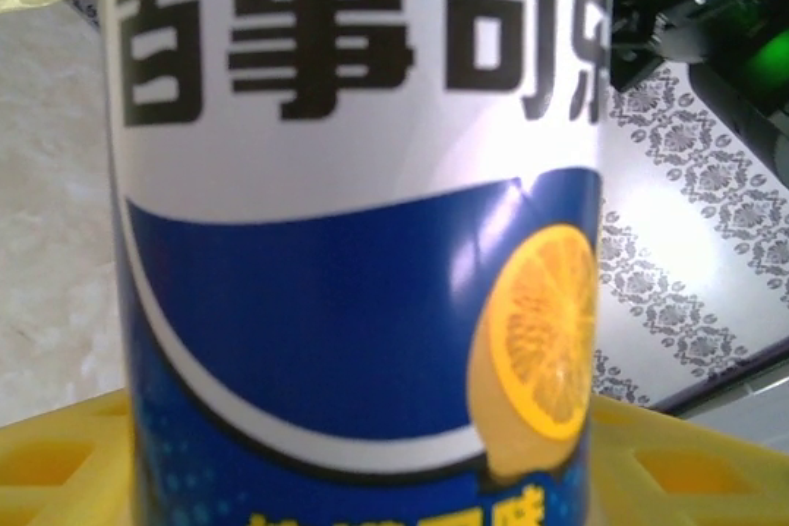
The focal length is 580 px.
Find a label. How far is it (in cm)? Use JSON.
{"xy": [357, 37], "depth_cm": 4.7}
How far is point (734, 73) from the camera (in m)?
0.19
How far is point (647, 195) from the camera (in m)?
0.53
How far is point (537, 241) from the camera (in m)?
0.05
